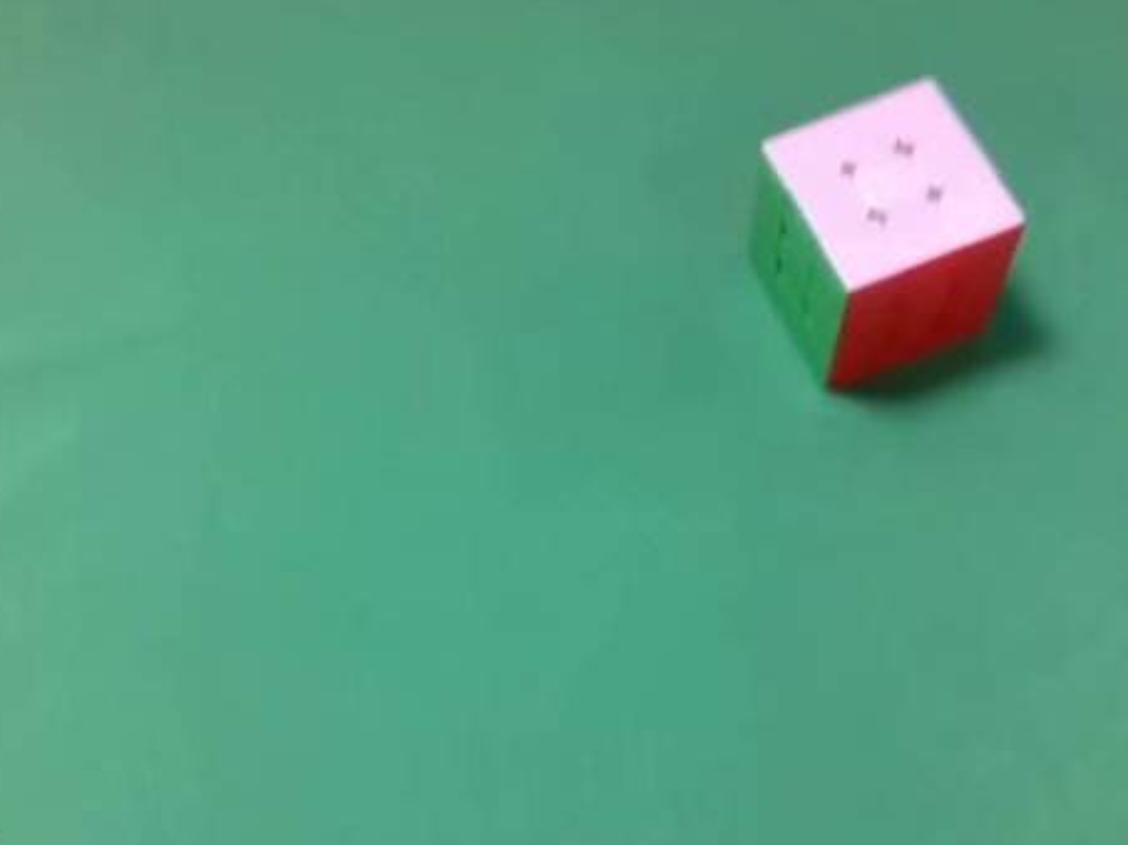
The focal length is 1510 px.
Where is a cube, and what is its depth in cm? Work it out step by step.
Pixel: (888, 232)
Edge pixels: (835, 113), (935, 352)
Span in the image = √((935 − 835)² + (352 − 113)²) = 259 px
Real span ≈ 7.7 cm
Depth = focal length × real span ÷ span in the image = 1510 × 7.7 ÷ 259 = 44.9 cm
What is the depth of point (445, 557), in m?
0.435
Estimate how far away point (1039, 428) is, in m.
0.447
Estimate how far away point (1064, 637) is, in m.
0.420
